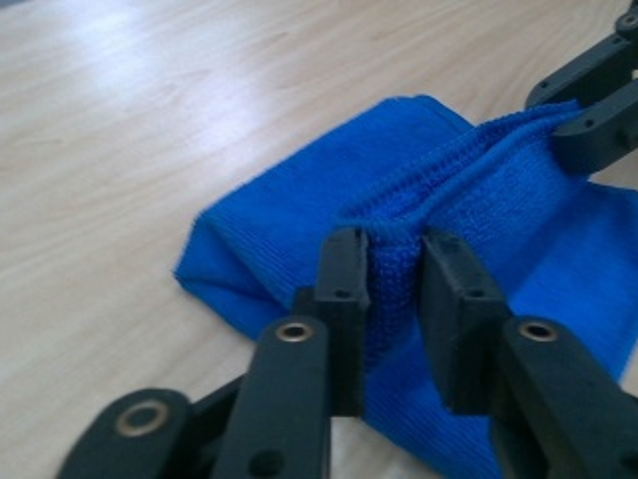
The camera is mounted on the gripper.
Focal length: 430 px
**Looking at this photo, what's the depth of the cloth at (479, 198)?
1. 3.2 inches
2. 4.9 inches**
2

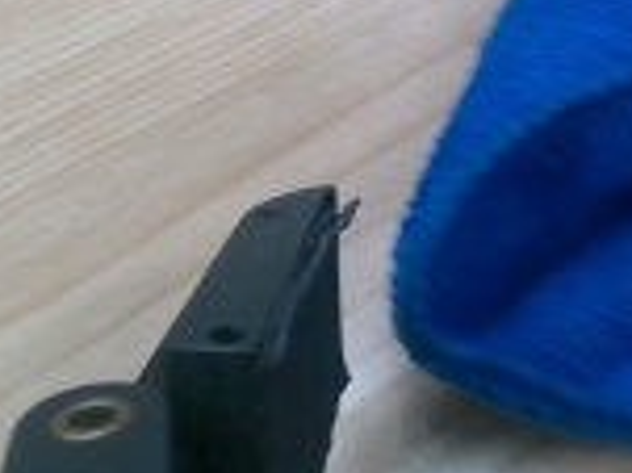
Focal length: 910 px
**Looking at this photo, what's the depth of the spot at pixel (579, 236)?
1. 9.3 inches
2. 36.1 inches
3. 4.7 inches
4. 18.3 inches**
3

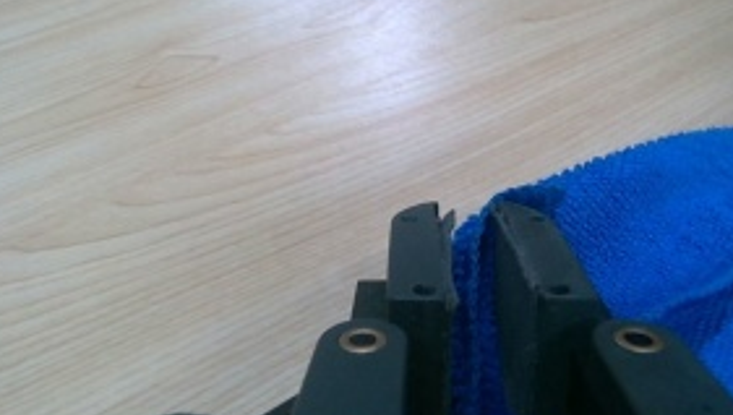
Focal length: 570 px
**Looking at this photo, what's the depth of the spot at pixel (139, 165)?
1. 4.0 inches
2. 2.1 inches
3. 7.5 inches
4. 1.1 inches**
3

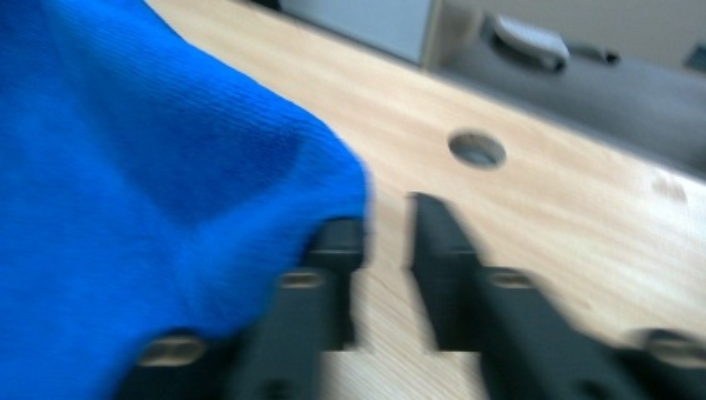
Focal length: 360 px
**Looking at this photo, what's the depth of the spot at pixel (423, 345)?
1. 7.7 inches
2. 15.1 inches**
1

